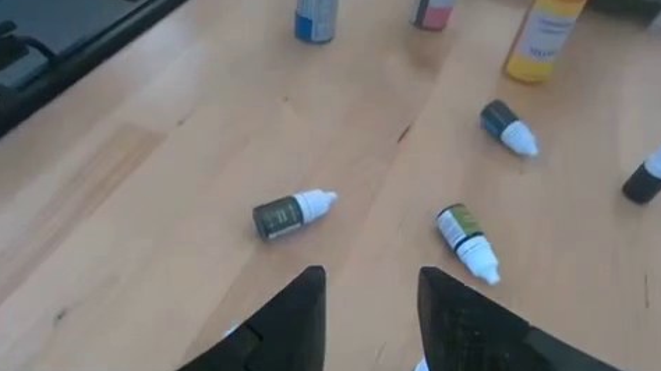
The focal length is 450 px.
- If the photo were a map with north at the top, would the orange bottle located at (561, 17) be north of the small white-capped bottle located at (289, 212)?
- Yes.
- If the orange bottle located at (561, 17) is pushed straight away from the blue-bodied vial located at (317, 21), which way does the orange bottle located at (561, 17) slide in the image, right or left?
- Right.
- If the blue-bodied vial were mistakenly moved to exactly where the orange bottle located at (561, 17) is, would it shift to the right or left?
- Right.
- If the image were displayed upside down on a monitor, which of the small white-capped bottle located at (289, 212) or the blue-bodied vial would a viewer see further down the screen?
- The blue-bodied vial.
